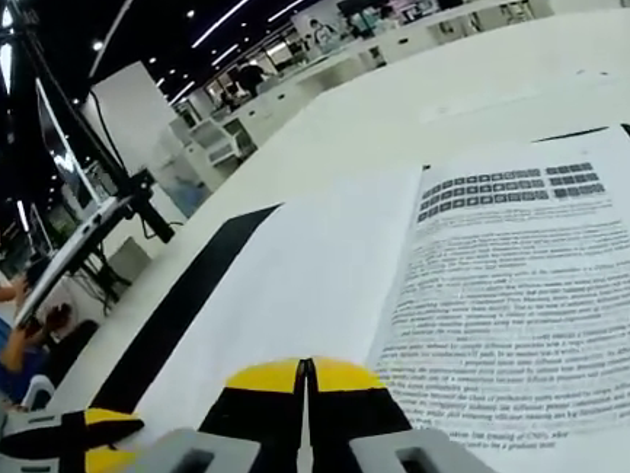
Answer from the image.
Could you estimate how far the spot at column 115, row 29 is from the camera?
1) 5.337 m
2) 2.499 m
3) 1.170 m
2
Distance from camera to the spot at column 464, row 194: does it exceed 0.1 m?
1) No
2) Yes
2
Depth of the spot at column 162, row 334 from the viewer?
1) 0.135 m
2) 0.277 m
2
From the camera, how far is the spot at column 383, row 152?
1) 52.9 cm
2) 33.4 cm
2
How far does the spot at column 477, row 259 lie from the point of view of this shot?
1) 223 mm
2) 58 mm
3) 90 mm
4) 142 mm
4
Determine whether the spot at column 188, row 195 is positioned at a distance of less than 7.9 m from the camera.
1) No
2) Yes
2
